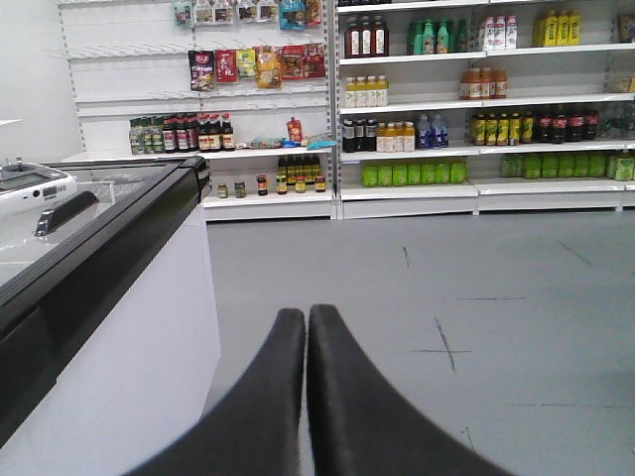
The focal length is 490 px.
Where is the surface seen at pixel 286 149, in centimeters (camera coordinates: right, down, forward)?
(-13.6, -44.8, 316.5)

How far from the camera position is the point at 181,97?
338.4 cm

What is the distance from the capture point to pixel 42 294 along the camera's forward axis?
1.406 ft

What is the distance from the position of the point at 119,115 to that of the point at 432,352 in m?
2.739

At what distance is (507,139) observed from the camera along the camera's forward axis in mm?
3154

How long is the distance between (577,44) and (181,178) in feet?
9.725

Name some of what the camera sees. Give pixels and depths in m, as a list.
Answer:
- white chest freezer (110,328): 0.603 m

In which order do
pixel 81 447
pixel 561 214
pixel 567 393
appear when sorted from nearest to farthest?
pixel 81 447 < pixel 567 393 < pixel 561 214

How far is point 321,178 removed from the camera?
3.331m

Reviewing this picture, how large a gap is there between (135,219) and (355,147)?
2684mm

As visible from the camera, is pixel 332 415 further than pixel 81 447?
No

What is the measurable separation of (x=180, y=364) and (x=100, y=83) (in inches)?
119.31

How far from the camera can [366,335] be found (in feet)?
6.137

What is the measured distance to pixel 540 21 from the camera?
9.998 feet

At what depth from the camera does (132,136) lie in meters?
3.253

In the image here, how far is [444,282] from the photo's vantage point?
2.277m

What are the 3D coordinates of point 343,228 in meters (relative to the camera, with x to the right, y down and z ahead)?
(0.230, 0.065, 3.063)

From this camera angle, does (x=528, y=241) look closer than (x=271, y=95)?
Yes
